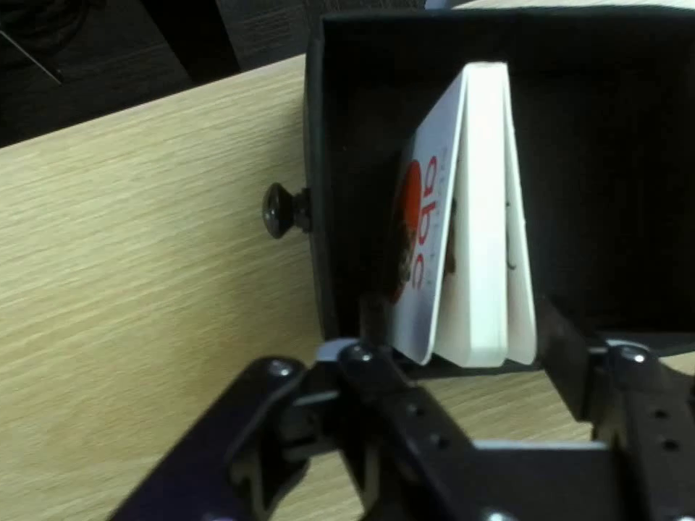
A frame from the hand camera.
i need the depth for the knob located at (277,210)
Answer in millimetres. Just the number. 223
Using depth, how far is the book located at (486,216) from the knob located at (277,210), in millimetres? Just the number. 98
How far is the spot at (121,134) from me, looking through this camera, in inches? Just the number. 10.3
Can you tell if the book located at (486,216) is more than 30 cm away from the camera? No.
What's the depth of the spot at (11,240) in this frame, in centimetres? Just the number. 25.7
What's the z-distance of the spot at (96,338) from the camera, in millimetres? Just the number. 258
